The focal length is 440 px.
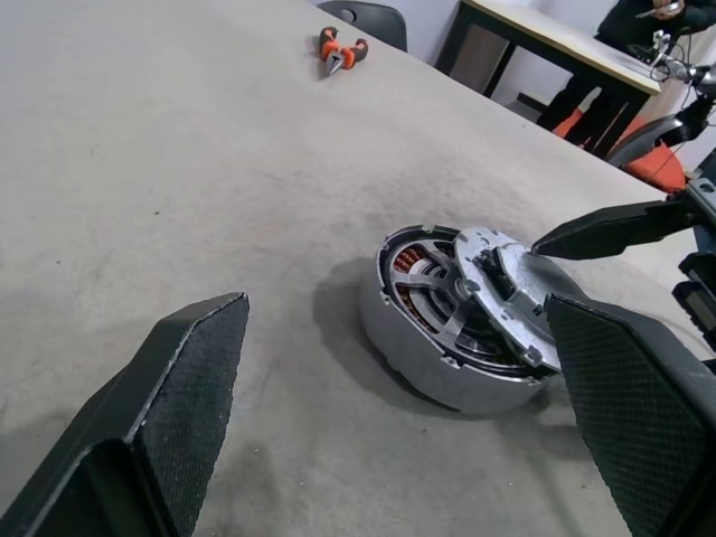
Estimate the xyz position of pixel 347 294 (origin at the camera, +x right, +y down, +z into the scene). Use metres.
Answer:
(-0.005, 0.011, 0.198)

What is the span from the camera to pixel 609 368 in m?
0.078

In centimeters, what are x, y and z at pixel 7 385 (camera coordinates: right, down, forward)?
(-9.9, 3.3, 12.3)

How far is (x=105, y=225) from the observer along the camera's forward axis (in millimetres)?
179

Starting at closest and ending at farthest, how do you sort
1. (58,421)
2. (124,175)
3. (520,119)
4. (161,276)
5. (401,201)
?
(58,421) → (161,276) → (124,175) → (401,201) → (520,119)

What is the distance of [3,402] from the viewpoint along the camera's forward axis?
0.119 m

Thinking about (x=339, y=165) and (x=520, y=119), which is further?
(x=520, y=119)

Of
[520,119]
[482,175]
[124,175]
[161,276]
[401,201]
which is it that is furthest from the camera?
[520,119]

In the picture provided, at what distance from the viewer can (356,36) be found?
0.550 metres

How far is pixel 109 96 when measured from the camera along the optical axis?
0.252 m

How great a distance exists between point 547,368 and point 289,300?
10.4cm

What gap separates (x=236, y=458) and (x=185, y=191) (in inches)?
5.28

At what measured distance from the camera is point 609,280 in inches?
11.71

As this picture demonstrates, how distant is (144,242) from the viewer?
180mm

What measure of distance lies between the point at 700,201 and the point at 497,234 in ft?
0.305

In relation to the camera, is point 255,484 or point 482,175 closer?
point 255,484

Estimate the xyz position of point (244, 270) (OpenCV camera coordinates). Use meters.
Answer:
(-0.048, 0.000, 0.187)

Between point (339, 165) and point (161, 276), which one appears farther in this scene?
point (339, 165)

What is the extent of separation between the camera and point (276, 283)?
7.41 inches

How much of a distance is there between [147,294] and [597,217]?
0.212m

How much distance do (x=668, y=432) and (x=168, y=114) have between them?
278 mm

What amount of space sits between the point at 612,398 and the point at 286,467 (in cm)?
9.3

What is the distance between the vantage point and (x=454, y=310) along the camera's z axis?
176 millimetres
